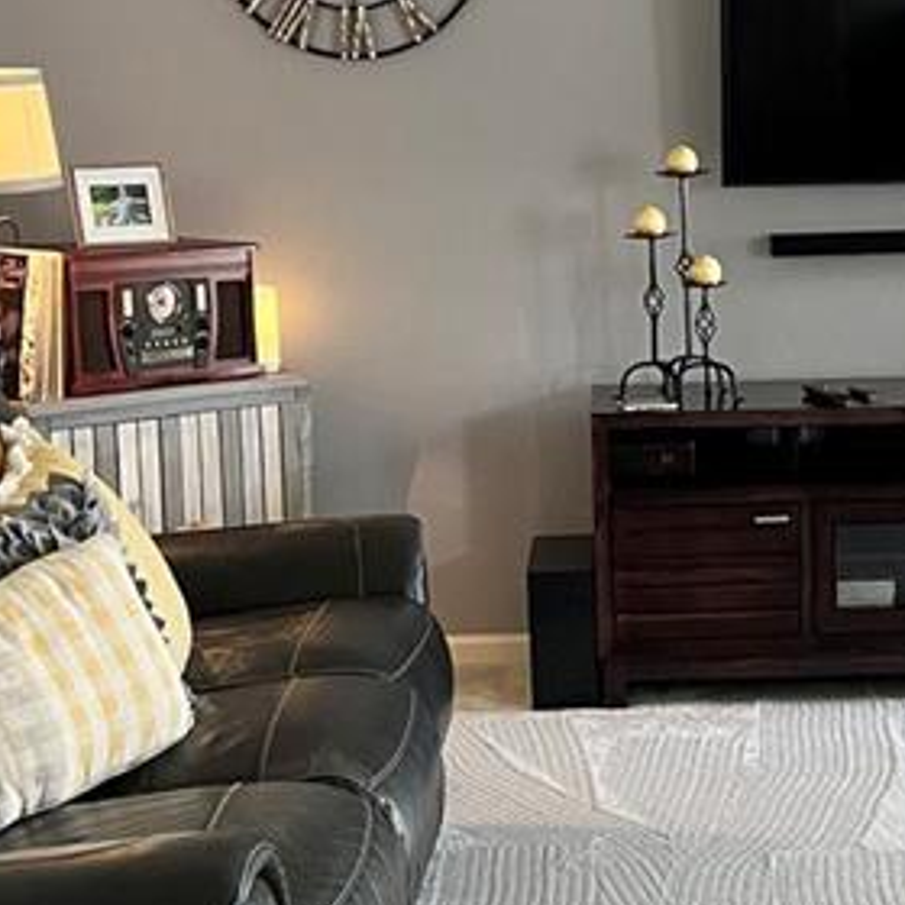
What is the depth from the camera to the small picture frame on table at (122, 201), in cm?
543.4
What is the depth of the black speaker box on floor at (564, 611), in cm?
528.1
